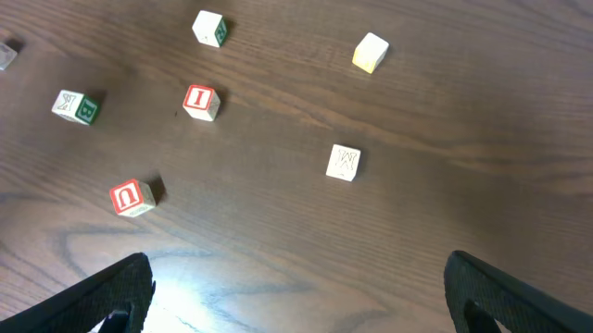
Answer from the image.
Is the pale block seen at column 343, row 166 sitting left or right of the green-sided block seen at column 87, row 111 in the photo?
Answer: right
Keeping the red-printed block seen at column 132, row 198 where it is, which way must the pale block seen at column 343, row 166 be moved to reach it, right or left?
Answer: left
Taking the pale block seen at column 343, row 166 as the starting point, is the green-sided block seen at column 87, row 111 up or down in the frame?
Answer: up
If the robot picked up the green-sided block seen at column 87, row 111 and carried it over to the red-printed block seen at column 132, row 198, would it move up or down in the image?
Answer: down
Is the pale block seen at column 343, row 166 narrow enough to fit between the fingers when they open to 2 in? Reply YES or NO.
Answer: YES
